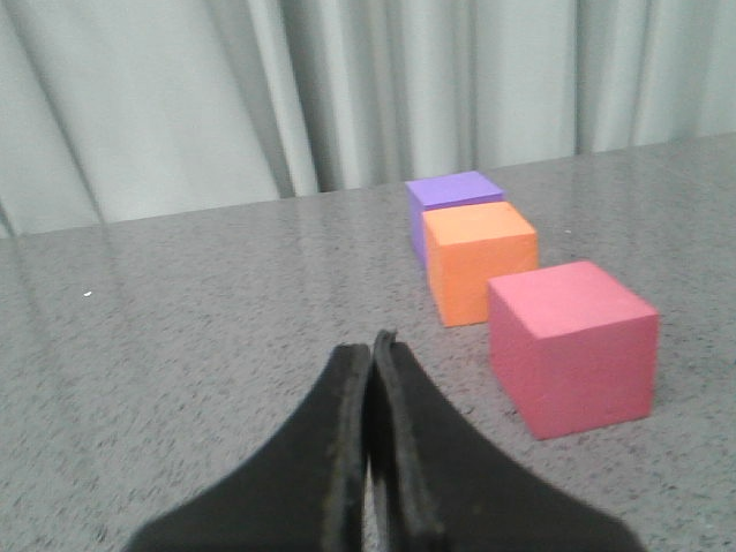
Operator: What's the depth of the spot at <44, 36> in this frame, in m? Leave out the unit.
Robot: 0.552
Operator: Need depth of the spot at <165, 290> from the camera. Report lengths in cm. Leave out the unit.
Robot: 46.3
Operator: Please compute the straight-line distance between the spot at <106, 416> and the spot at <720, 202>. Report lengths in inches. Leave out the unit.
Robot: 20.0
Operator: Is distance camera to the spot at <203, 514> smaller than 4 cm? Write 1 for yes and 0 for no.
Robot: 0
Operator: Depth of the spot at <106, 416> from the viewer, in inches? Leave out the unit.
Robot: 13.0
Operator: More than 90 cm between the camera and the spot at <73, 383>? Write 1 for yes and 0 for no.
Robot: 0
